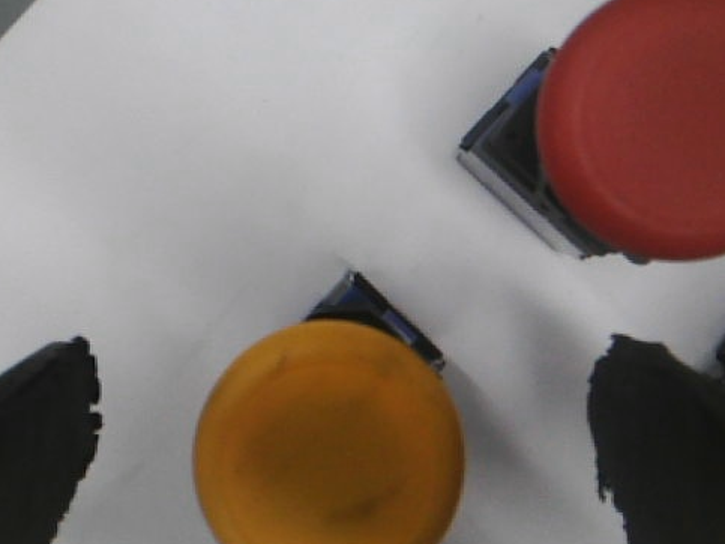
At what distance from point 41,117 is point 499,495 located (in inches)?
5.57

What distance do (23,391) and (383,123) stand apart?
0.105 metres

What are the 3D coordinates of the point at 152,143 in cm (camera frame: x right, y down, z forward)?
(-5.0, -3.1, 17.4)

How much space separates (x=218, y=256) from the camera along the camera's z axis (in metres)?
0.176

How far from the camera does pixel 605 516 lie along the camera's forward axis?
180 mm

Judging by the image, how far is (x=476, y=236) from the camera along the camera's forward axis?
0.579 ft

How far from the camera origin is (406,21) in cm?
17.3

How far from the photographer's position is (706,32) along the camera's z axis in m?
0.099

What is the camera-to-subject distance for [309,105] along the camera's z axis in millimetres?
174

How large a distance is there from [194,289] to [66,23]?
0.232 ft

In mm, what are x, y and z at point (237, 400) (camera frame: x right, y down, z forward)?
(-17, 18, 103)

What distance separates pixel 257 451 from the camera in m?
0.103

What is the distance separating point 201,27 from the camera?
0.173 m

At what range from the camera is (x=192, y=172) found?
175mm

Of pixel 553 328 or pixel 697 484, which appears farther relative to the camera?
pixel 553 328

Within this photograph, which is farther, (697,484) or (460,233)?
(460,233)

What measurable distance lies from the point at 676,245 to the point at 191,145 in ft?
0.375

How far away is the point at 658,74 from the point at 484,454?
10.7 cm

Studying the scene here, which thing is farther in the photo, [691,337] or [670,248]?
[691,337]

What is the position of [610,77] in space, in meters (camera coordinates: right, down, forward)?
(0.034, -0.027, 0.100)

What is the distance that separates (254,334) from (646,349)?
0.309 feet
